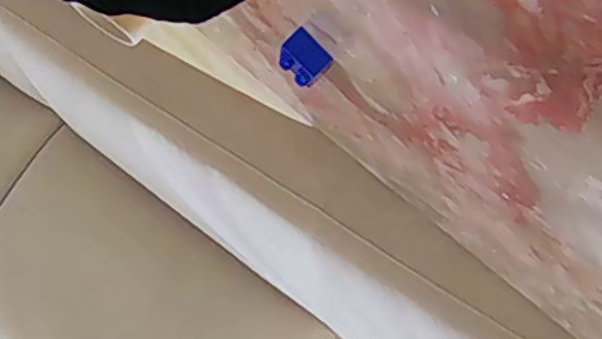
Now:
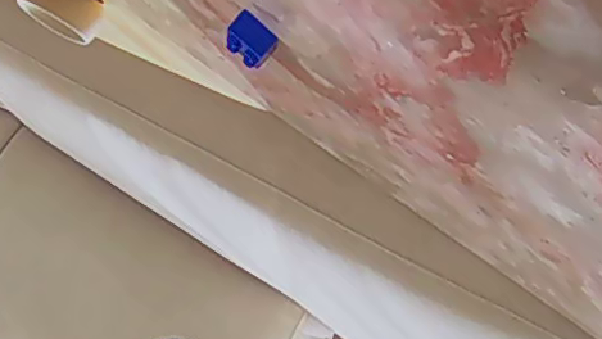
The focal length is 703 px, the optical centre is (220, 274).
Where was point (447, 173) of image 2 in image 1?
[500, 212]
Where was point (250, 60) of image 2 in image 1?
[302, 79]
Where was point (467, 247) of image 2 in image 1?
[514, 286]
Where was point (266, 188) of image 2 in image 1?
[307, 207]
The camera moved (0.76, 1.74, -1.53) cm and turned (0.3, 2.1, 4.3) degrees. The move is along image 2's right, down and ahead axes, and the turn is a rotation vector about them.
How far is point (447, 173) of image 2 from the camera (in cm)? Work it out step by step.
Match in image 1: (500, 212)
Lens distortion: small
With the camera's turn undone = (500, 212) rotated by (-0.3, -2.1, -4.3) degrees = (465, 197)
Disparity in y = 197 − 173 = 24 px
Pixels from centre = 197 − 274 = -77 px
Depth = (focal length × move down − pixels from centre × move ahead) / disparity = (703 × 1.74 − (-77) × (-1.53)) / 24 = (1223.22 − 117.81) / 24 = 1105.41 / 24 = 46.1 cm
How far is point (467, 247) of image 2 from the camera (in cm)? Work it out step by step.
Match in image 1: (514, 286)
Lens distortion: small
With the camera's turn undone = (514, 286) rotated by (-0.3, -2.1, -4.3) degrees = (484, 269)
Disparity in y = 269 − 247 = 22 px
Pixels from centre = 269 − 274 = -5 px
Depth = (focal length × move down − pixels from centre × move ahead) / disparity = (703 × 1.74 − (-5) × (-1.53)) / 22 = (1223.22 − 7.65) / 22 = 1215.57 / 22 = 55.3 cm
